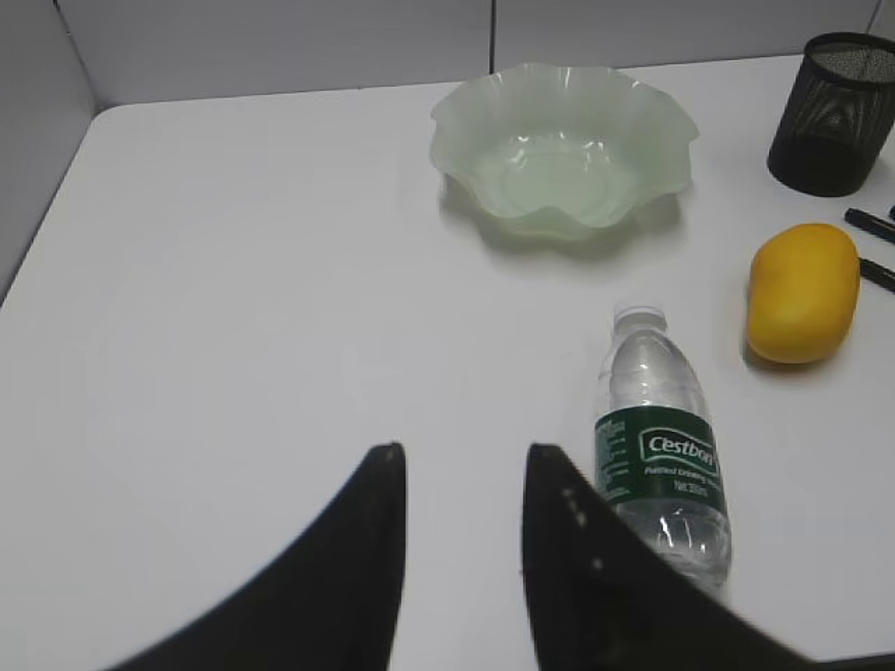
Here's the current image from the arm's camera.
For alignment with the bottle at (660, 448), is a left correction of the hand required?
no
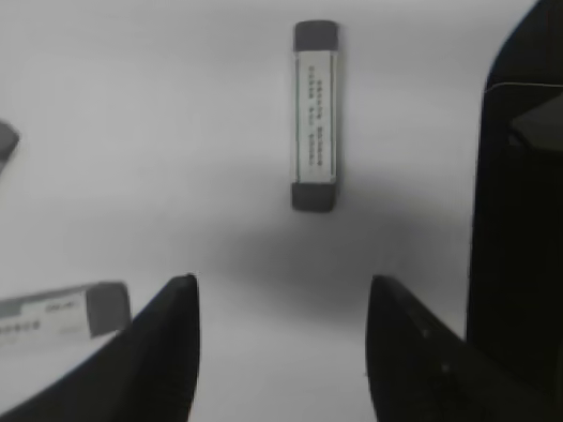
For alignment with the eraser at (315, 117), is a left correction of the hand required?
no
